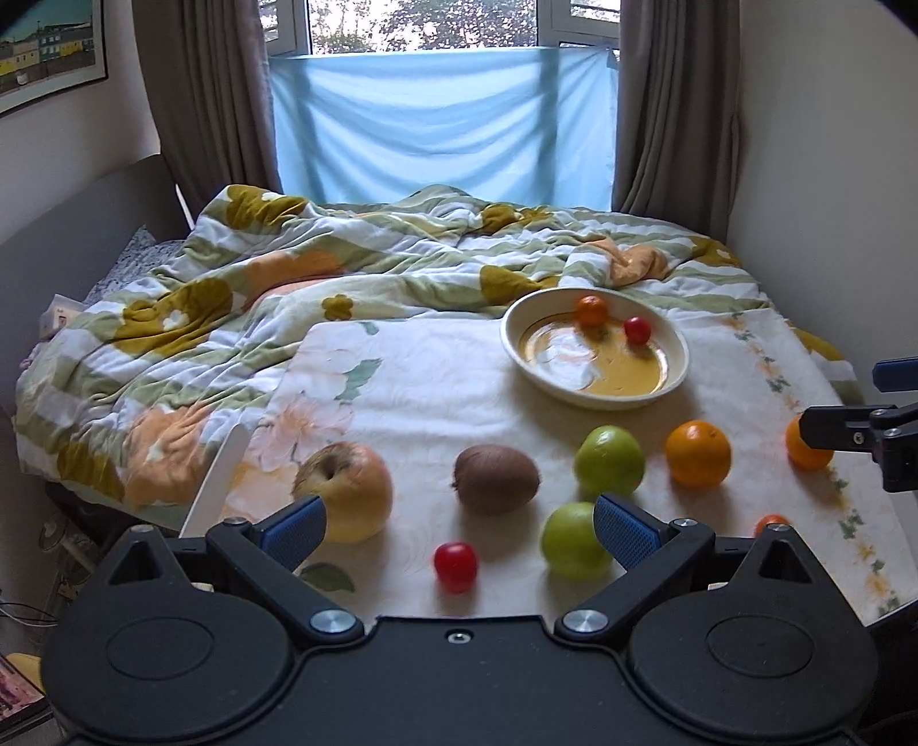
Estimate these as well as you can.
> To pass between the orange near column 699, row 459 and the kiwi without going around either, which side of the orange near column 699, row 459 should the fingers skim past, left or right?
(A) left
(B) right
A
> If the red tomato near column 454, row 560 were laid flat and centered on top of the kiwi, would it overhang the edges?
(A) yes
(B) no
B
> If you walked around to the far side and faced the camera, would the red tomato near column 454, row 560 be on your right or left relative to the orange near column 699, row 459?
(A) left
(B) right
B
